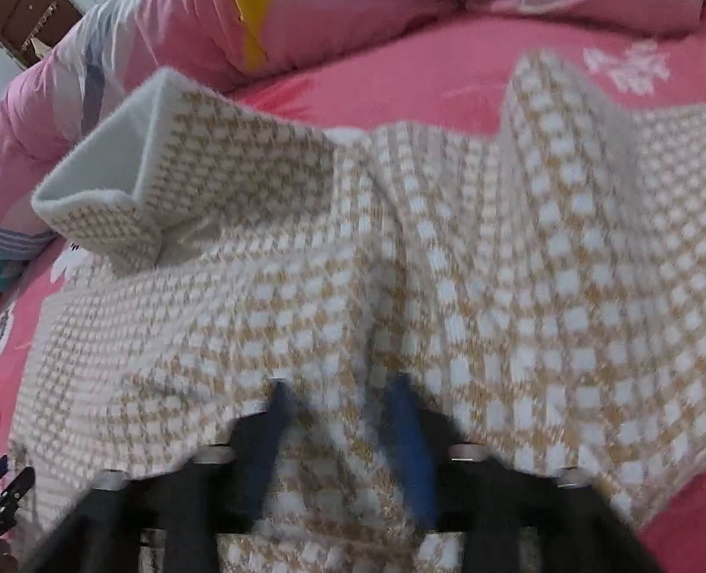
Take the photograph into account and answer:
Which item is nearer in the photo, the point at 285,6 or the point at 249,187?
the point at 249,187

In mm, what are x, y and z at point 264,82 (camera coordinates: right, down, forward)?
(-104, -249, 375)

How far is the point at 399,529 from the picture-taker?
9.4 centimetres

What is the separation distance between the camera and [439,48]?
10.74 inches

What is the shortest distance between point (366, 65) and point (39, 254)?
0.677 metres

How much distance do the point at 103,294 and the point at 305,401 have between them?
241mm

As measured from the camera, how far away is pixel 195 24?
0.948 ft

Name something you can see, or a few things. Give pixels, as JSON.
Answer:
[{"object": "brown door", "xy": [29, 13]}]

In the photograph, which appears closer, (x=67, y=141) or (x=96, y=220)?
(x=96, y=220)

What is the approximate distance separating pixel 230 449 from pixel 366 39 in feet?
1.310

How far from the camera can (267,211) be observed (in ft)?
0.672

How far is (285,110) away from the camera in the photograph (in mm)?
307

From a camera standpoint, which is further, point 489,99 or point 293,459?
point 489,99

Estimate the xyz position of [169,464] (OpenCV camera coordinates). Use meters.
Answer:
(-0.089, 0.086, 0.142)

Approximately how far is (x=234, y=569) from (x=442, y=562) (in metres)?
0.079

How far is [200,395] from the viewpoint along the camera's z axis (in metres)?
0.152

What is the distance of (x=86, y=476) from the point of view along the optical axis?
0.518 ft

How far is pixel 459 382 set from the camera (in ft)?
0.368
